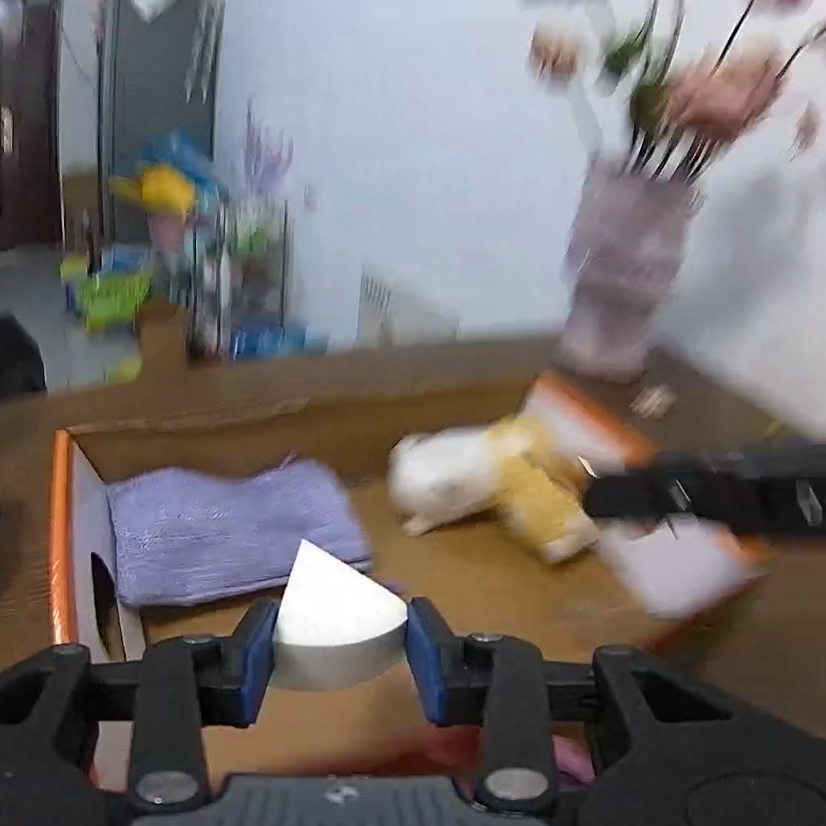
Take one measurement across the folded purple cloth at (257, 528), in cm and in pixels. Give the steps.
Actual size ≈ 13.7 cm
Opposite edges: (113, 544), (357, 517)
Size in pixels = √((357 − 113)² + (544 − 517)²) = 245 px
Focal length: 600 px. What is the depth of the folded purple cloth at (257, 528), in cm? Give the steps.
Distance from the camera = focal length × actual size ÷ size in pixels = 600 × 13.7 ÷ 245 = 33.6 cm
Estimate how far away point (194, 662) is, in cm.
10.0
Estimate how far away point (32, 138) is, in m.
3.415
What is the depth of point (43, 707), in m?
0.074
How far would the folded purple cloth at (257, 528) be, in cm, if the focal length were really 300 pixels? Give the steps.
Distance from the camera = focal length × actual size ÷ size in pixels = 300 × 13.7 ÷ 245 = 16.8 cm
